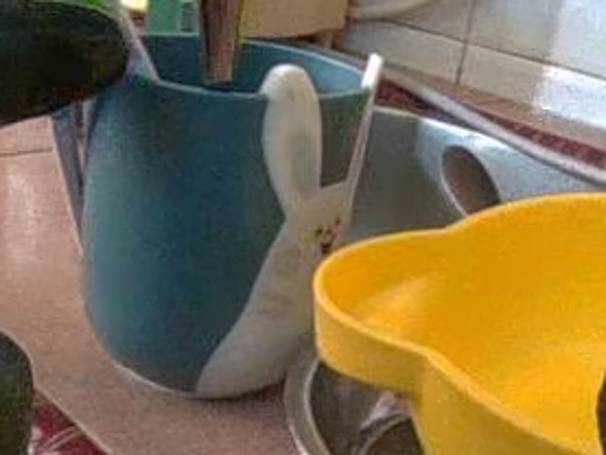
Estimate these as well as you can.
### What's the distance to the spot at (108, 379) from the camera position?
It's about 27.2 centimeters away.

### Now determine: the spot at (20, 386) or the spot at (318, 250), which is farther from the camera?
My answer is the spot at (318, 250).

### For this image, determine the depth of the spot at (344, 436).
23.1 centimeters, roughly.

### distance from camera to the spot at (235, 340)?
Somewhere near 25.2 centimeters.

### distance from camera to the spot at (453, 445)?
Estimated at 18.1 centimeters.

